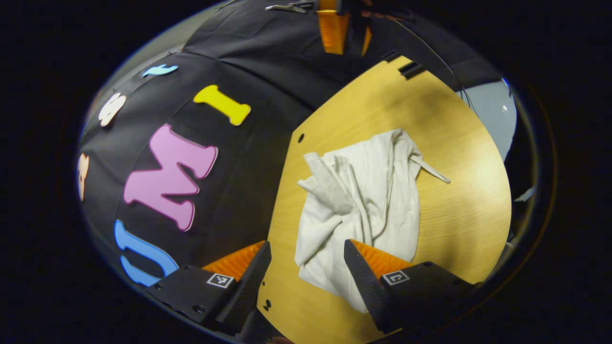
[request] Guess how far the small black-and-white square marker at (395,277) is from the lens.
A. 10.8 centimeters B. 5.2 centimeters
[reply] B
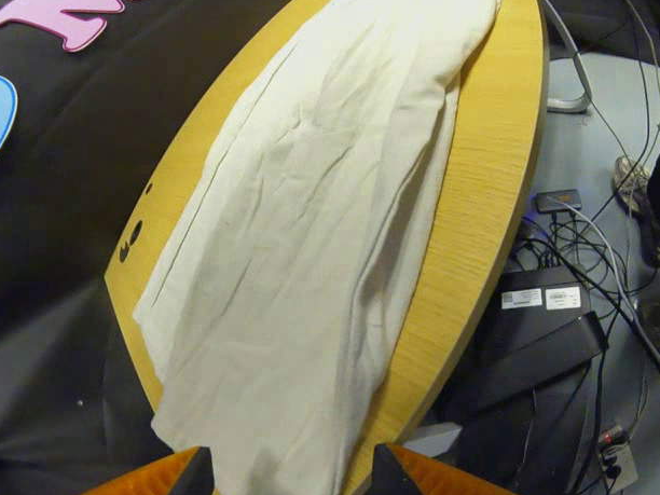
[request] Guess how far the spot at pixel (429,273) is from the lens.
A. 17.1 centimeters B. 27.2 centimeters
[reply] A
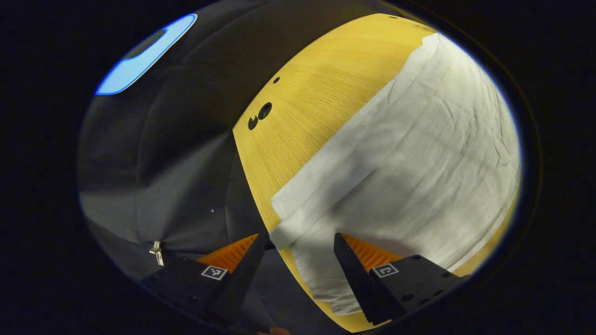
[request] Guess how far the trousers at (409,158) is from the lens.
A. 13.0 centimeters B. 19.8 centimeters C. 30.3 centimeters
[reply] A
